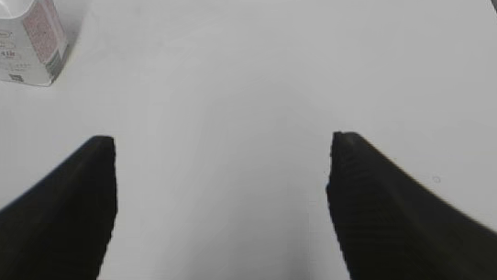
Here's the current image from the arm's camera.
- Estimate how much forward motion is left before the fingertips draw level with the bottle seen at [20, 36]. Use cm. Digits only.
= 24.7
- Does reaching the bottle seen at [20, 36] mean moving the hand left or right?
= left
